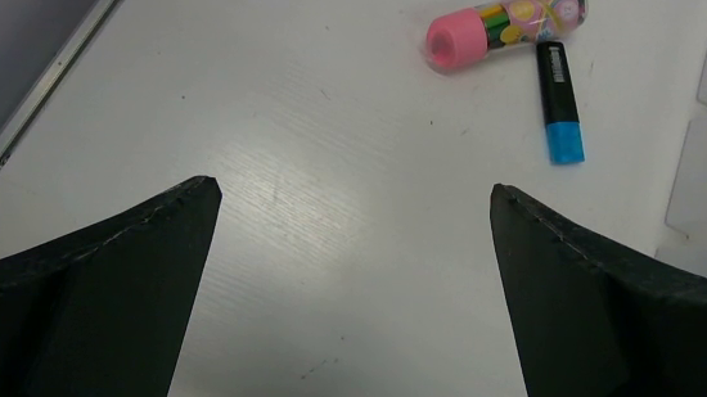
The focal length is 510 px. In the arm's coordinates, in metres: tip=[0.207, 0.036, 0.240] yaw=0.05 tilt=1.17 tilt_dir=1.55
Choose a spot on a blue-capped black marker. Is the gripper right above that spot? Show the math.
Blue-capped black marker: at (559, 99)
Where the gripper would land: (313, 245)
Error right in the image ≈ 0.195 m
Error up in the image ≈ 0.118 m
Image right, in the arm's axes = (cos(yaw), sin(yaw)) = (cos(0.05), sin(0.05)) = (0.999, 0.050)
Image up, in the arm's axes = (-sin(yaw), cos(yaw)) = (-0.050, 0.999)
Move = error right · image right + error up · image up = 0.195 · (0.999, 0.050) + 0.118 · (-0.050, 0.999) = (0.189, 0.128) m
Goal = tip + move = (0.207, 0.036) + (0.189, 0.128) = (0.396, 0.164) m
Length of the move = √(0.189² + 0.128²) = 0.228 m
Lined up (within 0.02 m)? 0.228 ≥ 0.02, so no
